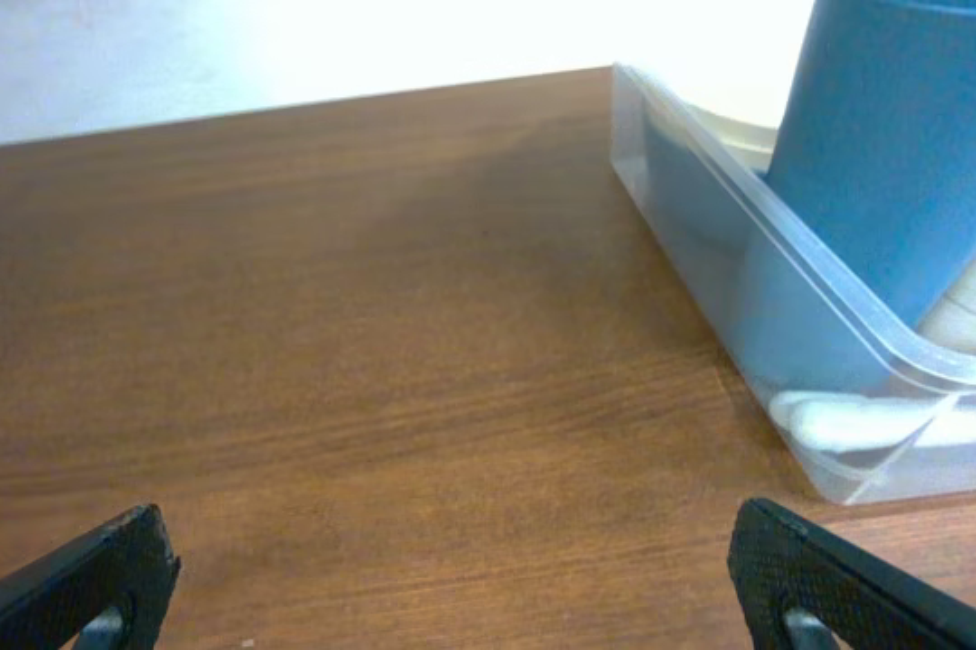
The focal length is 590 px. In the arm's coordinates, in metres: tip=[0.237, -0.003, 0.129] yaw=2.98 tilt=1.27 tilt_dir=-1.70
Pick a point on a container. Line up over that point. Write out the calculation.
Container: pixel (902, 414)
Where the gripper would land: below the image
Error right in the image ≈ 0.139 m
Error up in the image ≈ 0.071 m
Image right, in the arm's axes = (cos(yaw), sin(yaw)) = (cos(2.98), sin(2.98)) = (-0.987, 0.161)
Image up, in the arm's axes = (-sin(yaw), cos(yaw)) = (-0.161, -0.987)
Move = error right · image right + error up · image up = 0.139 · (-0.987, 0.161) + 0.071 · (-0.161, -0.987) = (-0.149, -0.048) m
New position = tip + move = (0.237, -0.003) + (-0.149, -0.048) = (0.088, -0.051) m
Length of the move = √((-0.149)² + (-0.048)²) = 0.157 m
Already lined up (within 0.02 m)? 0.157 ≥ 0.02, so no
